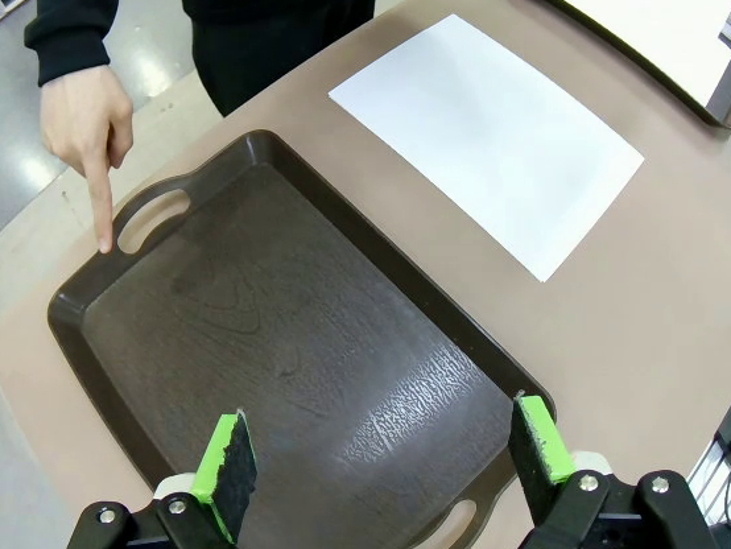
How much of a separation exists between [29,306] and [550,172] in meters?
0.566

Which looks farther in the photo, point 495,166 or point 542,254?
point 495,166

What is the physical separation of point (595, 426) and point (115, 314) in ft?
1.486

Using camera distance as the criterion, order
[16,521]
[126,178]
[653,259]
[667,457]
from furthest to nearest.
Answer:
[126,178] → [16,521] → [653,259] → [667,457]

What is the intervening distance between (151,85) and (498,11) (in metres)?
1.586

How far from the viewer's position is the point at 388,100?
0.492m

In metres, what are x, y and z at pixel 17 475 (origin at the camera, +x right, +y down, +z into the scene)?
(-1.120, 0.659, 1.147)

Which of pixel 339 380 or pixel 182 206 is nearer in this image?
pixel 339 380

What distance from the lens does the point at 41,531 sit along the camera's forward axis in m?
1.091

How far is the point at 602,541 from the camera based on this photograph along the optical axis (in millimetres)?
87

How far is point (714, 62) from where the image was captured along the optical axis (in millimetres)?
529

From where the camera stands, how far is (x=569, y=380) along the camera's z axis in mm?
390

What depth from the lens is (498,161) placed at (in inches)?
18.32

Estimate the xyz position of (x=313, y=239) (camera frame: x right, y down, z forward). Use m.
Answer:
(-0.047, -0.032, 0.431)

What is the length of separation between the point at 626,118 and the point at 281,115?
40.2 cm

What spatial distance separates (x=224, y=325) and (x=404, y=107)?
291 mm

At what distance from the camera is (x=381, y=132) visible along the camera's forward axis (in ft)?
1.565

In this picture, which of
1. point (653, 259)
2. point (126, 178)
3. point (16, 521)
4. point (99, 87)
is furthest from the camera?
point (126, 178)

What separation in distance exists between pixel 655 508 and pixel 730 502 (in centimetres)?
63.7

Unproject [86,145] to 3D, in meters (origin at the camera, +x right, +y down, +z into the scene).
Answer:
(-0.221, -0.102, 0.323)

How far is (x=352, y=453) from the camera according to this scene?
1.205 feet

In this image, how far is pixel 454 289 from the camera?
0.419 meters

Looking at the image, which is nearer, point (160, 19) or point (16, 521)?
point (16, 521)
